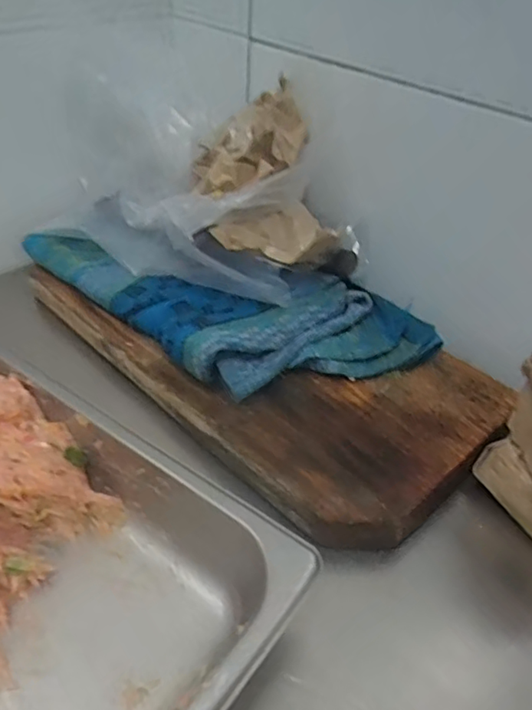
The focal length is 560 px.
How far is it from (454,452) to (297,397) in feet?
0.427

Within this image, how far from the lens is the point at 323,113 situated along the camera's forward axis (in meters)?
0.554

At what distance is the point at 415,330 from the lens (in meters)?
0.516

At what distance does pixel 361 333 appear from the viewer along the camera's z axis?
1.684ft

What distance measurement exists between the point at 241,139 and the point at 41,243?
9.43 inches

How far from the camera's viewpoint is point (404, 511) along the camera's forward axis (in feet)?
1.267

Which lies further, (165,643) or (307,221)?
(307,221)

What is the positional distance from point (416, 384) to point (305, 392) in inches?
3.90

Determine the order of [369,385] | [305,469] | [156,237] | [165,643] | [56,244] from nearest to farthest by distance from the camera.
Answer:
1. [165,643]
2. [305,469]
3. [369,385]
4. [156,237]
5. [56,244]

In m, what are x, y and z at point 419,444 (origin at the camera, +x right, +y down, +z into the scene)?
(0.118, 0.069, 0.434)

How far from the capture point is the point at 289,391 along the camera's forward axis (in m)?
0.475

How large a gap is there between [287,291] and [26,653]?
13.12 inches

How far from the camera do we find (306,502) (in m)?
0.390

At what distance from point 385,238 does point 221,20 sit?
11.99 inches

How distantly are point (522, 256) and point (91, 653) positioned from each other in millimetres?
431

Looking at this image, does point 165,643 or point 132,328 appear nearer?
point 165,643

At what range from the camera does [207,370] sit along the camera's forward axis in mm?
448

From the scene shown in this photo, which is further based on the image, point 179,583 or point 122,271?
point 122,271

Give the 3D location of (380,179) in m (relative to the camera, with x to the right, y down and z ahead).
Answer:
(0.109, -0.167, 0.538)

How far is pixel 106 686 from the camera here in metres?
0.326

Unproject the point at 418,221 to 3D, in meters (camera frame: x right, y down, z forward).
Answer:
(0.143, -0.125, 0.529)

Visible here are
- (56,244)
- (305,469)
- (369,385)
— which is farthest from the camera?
(56,244)

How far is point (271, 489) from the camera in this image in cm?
41.0
